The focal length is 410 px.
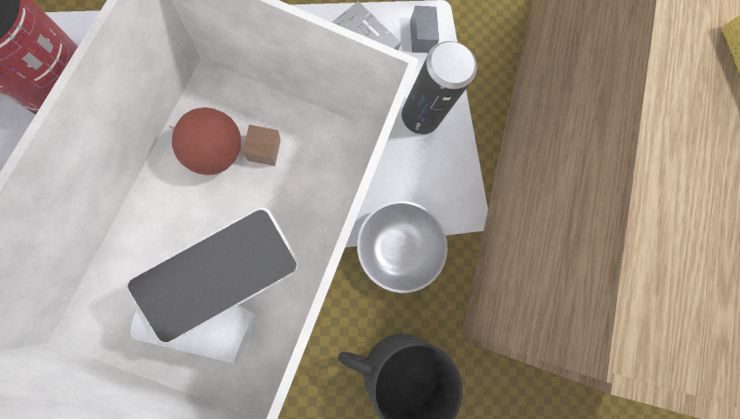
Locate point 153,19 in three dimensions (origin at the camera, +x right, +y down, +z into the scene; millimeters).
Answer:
(-210, -184, 394)

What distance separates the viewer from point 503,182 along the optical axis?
0.501 metres

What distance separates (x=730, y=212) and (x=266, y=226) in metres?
0.363

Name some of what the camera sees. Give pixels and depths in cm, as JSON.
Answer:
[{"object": "bowl", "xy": [402, 246], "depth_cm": 50.0}, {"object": "block", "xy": [262, 145], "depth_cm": 46.8}, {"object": "mug", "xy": [408, 379], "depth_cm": 47.2}, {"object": "can", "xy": [438, 86], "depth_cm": 41.2}]

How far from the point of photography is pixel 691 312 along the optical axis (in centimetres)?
26.1

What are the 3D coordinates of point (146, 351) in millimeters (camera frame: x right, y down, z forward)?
(-244, 155, 444)

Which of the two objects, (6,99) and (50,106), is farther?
(6,99)

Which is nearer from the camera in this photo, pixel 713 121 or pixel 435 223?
pixel 713 121

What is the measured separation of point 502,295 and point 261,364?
0.274 m

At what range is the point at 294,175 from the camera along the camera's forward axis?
1.644ft

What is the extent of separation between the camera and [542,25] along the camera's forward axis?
52.6 cm

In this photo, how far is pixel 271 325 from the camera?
465 mm

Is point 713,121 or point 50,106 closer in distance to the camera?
point 713,121

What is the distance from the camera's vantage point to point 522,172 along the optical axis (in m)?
0.455

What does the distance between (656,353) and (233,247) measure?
1.112 ft

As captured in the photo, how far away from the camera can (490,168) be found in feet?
1.768

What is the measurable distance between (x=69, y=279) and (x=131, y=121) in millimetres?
178

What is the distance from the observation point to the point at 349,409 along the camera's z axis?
462 millimetres
